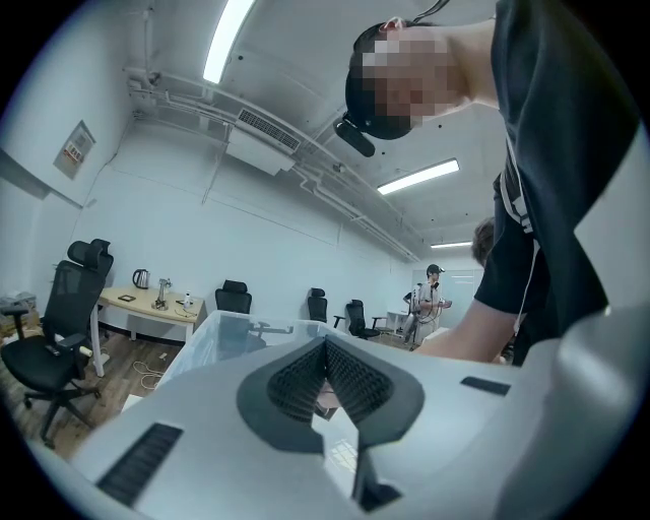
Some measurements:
Prompt: What distance separates pixel (x=256, y=191) from the camera?
Response: 2.30 metres

Prompt: Pixel (x=290, y=200) closer than pixel (x=267, y=308)? True or false?
Response: False

Prompt: What's the z-distance of pixel (x=280, y=211) from the camera?
Response: 2.58 metres

